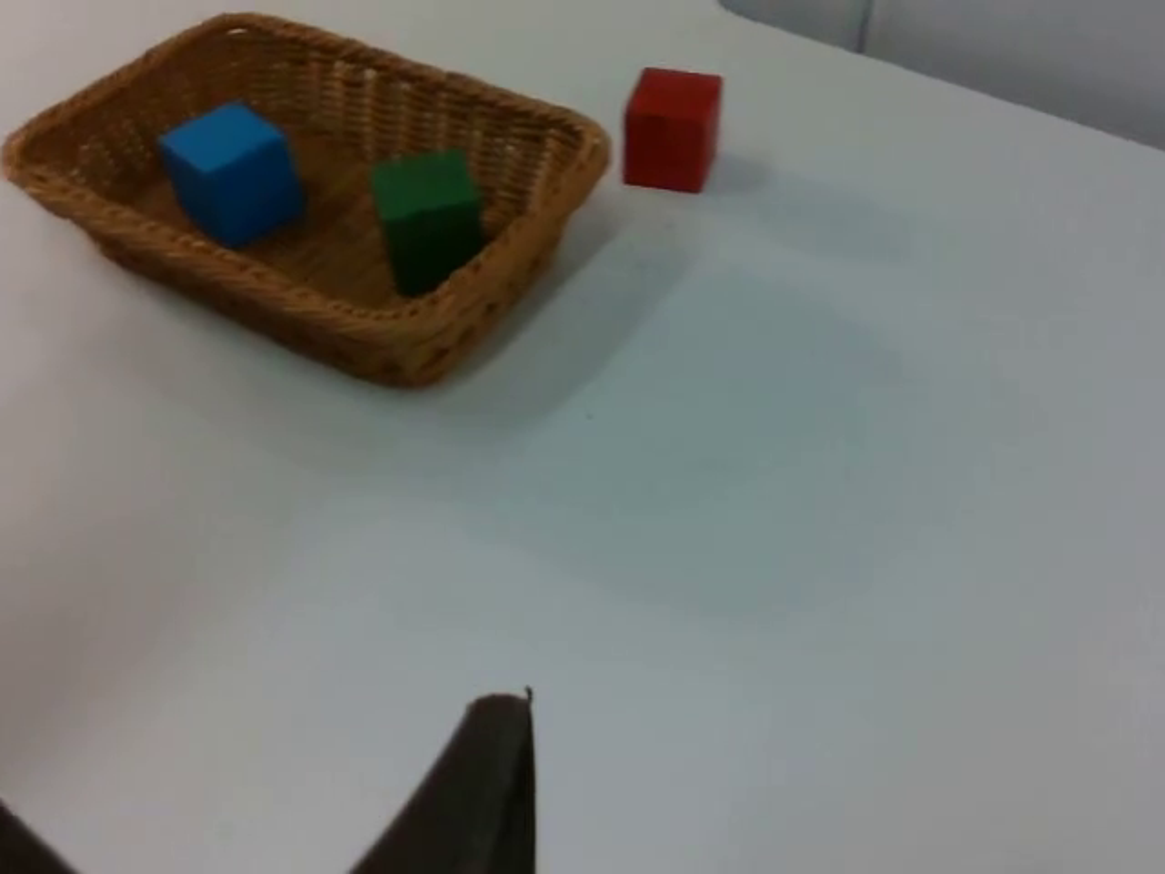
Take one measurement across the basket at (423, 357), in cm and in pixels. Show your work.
True span ≈ 28.0 cm
Edge pixels: (95, 82), (540, 277)
Span in pixels = √((540 - 95)² + (277 - 82)²) = 486 px
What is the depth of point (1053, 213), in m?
0.638
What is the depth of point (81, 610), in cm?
47.2
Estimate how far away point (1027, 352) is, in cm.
56.4
